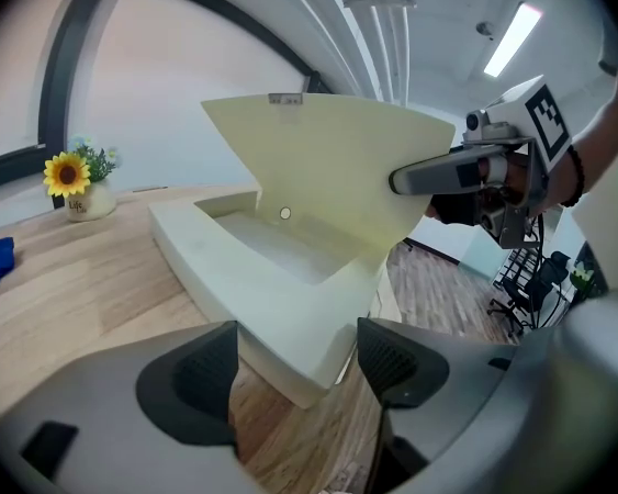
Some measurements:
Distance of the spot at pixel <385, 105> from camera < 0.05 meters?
No.

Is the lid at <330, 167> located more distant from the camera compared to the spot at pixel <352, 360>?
Yes.

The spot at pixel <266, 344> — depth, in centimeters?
8 centimeters.

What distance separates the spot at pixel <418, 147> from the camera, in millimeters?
112 millimeters.

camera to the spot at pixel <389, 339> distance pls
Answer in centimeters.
6 centimeters.

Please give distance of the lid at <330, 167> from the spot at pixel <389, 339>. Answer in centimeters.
17 centimeters.

